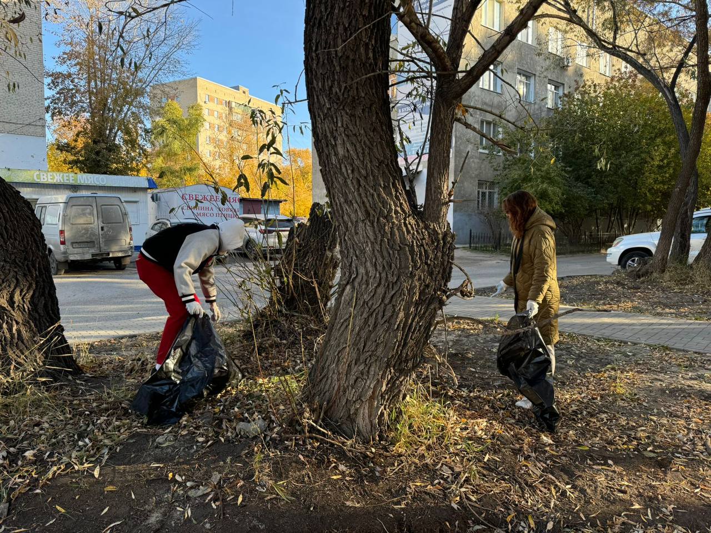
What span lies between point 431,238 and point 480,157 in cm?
2436

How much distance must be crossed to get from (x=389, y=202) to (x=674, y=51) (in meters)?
21.4

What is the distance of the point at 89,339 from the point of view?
5.86 meters

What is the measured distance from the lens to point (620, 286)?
10.2 metres

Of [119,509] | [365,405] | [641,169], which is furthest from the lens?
[641,169]

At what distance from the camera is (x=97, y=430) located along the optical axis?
299 cm

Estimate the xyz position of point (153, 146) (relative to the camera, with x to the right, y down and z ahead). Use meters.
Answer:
(-11.84, -7.00, 28.27)

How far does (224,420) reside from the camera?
3051mm

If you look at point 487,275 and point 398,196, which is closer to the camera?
point 398,196

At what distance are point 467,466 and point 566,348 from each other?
3318 millimetres

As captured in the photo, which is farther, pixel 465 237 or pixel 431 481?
pixel 465 237

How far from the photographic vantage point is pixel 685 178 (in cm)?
995

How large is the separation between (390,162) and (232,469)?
1.91 meters

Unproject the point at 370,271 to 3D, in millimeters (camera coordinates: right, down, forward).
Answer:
(85, 30, 2793)

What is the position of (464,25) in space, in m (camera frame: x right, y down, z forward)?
(0.69, -1.53, 3.06)

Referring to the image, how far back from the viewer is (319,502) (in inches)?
94.5

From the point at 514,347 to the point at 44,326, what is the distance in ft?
11.4

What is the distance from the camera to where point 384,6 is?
9.09 feet

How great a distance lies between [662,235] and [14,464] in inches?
451

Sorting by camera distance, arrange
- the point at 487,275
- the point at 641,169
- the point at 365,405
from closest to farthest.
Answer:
the point at 365,405 → the point at 487,275 → the point at 641,169

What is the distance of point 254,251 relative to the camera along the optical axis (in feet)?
14.3

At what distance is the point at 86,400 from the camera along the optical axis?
3.39 metres

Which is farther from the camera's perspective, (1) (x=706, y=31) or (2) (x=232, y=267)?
(1) (x=706, y=31)
